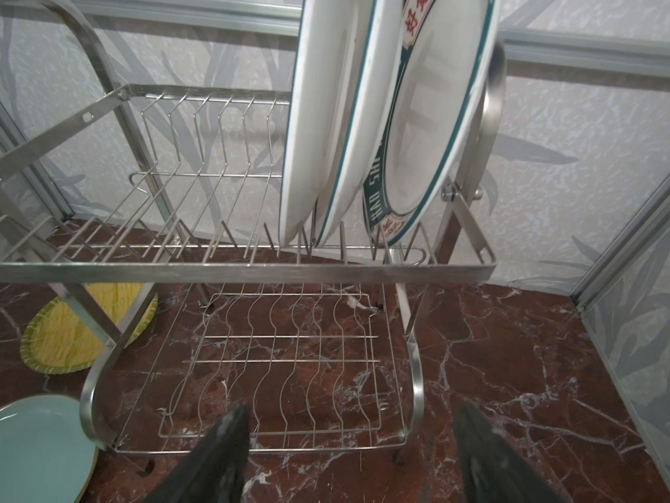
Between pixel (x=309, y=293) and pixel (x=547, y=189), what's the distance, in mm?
460
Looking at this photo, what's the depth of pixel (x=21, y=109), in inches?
23.1
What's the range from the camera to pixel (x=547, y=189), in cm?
47.4
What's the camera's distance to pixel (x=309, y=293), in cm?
54.9
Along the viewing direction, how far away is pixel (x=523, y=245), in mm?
551
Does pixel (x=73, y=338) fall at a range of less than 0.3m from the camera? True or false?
false
